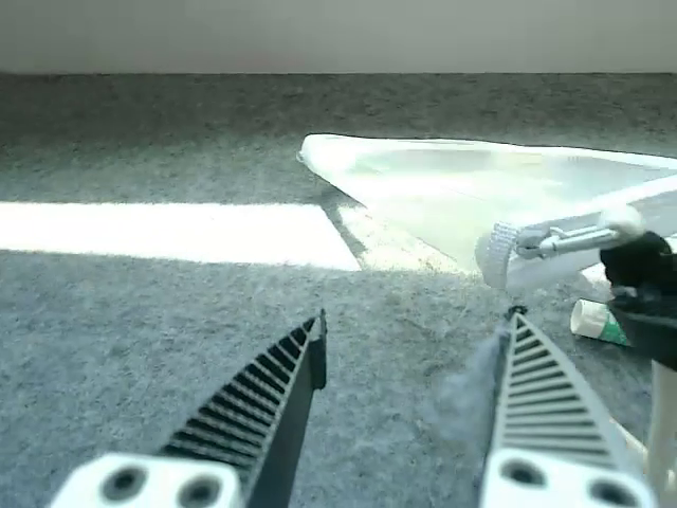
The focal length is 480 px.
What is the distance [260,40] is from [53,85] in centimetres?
20.6

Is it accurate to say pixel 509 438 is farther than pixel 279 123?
No

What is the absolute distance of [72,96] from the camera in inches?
17.55

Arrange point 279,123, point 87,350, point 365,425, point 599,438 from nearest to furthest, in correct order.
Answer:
point 599,438
point 365,425
point 87,350
point 279,123

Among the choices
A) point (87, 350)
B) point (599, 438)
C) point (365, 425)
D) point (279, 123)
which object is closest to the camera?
point (599, 438)

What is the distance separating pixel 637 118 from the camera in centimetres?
40.8

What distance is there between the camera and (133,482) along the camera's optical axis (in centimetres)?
7.3

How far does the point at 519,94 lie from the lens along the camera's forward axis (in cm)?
43.5

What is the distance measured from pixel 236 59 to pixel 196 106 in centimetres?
6.8

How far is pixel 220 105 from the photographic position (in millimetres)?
430

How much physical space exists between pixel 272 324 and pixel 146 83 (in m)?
0.31

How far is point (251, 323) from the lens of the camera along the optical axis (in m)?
0.28

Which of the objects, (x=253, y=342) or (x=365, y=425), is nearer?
(x=365, y=425)

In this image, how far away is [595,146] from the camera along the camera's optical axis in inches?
15.07

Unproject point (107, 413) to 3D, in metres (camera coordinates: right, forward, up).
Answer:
(-0.116, 0.242, -0.080)

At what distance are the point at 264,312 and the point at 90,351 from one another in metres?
0.10

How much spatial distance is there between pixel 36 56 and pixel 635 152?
54.7cm

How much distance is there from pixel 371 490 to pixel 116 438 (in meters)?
0.12

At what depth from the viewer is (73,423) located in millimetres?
238

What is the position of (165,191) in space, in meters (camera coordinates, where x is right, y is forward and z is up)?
(-0.128, 0.356, 0.047)

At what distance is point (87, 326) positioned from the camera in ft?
0.91

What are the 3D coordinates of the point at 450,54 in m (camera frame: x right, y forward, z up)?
(0.105, 0.448, 0.186)

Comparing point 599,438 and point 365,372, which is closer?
point 599,438
